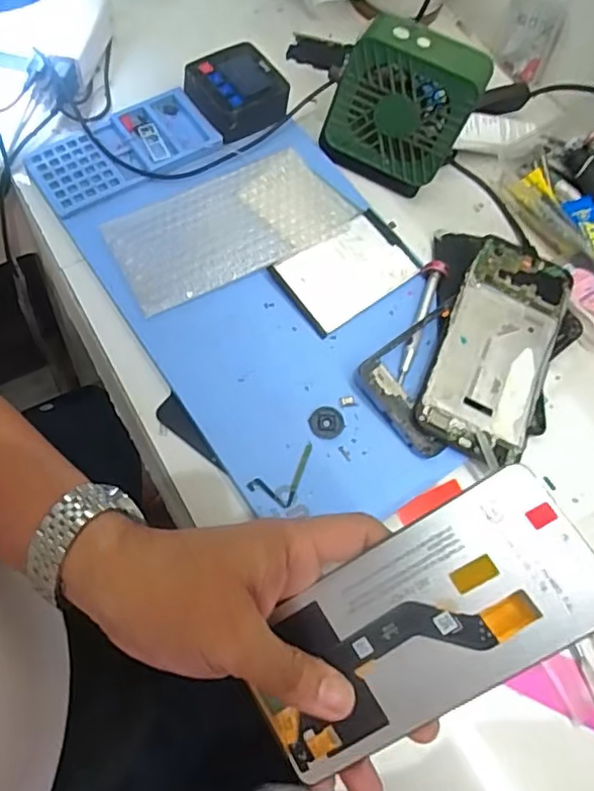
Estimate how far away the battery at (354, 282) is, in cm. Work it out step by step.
Opposite edges: (295, 304), (393, 237)
Physical size across the view ~ 8.9 cm
Size in pixels = sqrt((393 - 295)**2 + (304 - 237)**2) = 119 px
Focal length ~ 590 px
Distance = focal length * physical size / size in pixels = 590 * 8.9 / 119 = 44.1 cm
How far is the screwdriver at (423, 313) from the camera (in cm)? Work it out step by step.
Opposite edges: (438, 260), (403, 383)
Physical size across the view ~ 9.3 cm
Size in pixels = sqrt((438 - 403)**2 + (383 - 260)**2) = 128 px
Distance = focal length * physical size / size in pixels = 590 * 9.3 / 128 = 42.9 cm
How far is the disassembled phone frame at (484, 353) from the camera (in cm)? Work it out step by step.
Opposite edges: (537, 255), (464, 454)
Physical size across the view ~ 14.8 cm
Size in pixels = sqrt((537 - 464)**2 + (454 - 255)**2) = 212 px
Distance = focal length * physical size / size in pixels = 590 * 14.8 / 212 = 41.2 cm
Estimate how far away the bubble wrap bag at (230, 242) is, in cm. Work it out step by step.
Opposite edges: (121, 274), (329, 184)
Physical size across the view ~ 17.1 cm
Size in pixels = sqrt((329 - 121)**2 + (274 - 184)**2) = 227 px
Distance = focal length * physical size / size in pixels = 590 * 17.1 / 227 = 44.4 cm
